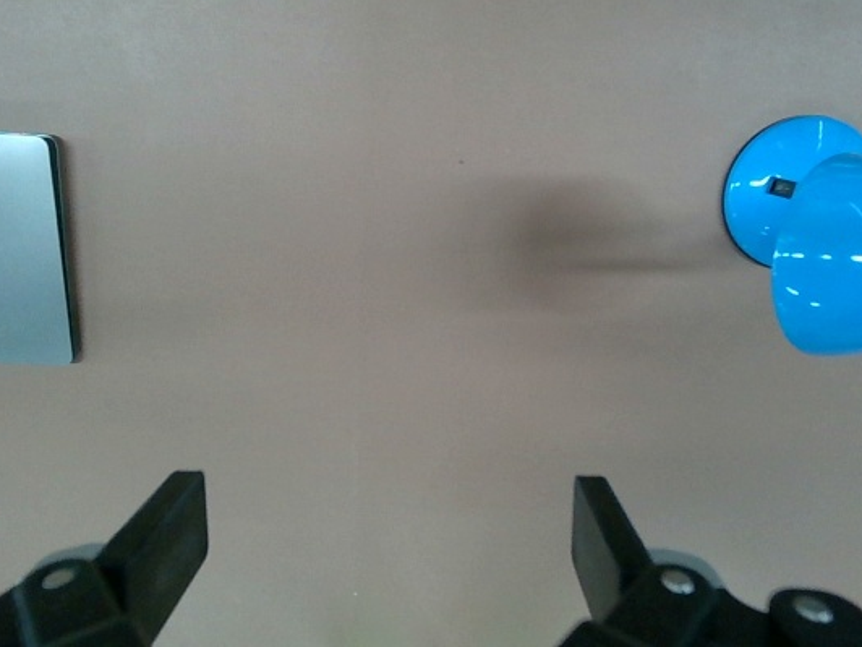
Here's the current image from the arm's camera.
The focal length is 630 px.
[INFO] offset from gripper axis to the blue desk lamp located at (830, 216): 22.8 cm right, 6.3 cm up
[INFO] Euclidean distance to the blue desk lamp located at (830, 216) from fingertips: 29.8 cm
